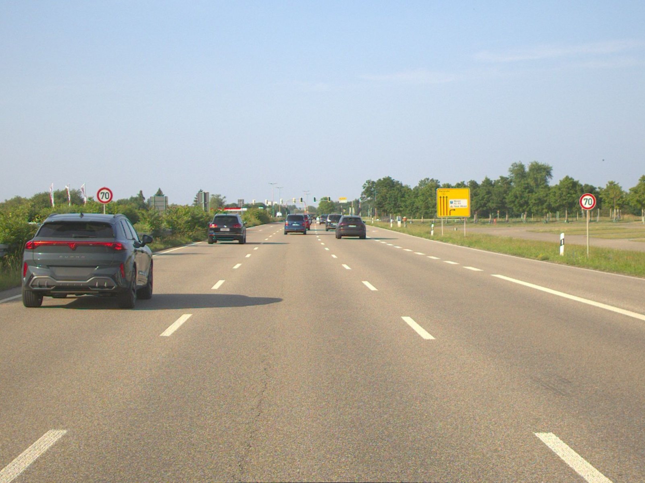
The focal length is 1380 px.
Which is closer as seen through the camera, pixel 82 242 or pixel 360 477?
pixel 360 477

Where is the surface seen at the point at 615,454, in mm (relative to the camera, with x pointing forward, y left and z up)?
(9004, -1911, -1383)

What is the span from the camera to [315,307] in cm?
2367

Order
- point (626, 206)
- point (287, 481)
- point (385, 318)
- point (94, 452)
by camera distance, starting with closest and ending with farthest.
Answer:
1. point (287, 481)
2. point (94, 452)
3. point (385, 318)
4. point (626, 206)

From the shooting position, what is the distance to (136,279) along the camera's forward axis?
72.0ft

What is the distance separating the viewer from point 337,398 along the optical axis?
11.8 meters

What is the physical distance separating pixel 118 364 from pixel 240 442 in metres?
5.03

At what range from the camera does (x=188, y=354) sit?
15428 millimetres

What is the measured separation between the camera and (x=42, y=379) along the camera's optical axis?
12.9m

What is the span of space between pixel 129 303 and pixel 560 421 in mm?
12488

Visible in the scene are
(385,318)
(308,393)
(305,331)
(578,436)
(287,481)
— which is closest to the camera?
(287,481)

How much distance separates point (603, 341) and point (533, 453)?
9041 mm

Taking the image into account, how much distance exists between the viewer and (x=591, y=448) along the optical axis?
9.33 metres

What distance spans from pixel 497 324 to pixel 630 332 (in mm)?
1990

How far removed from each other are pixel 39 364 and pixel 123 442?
201 inches

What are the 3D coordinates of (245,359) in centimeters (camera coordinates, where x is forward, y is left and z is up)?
(1506, 84, -128)

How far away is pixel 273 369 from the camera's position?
1398 centimetres

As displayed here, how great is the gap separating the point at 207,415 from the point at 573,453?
10.3 feet

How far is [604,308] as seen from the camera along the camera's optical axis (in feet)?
78.3

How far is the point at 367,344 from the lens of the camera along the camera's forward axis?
17.0 metres

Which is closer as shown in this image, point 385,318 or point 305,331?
point 305,331

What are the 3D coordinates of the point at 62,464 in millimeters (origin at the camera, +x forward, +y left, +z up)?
(8632, 1625, -1386)
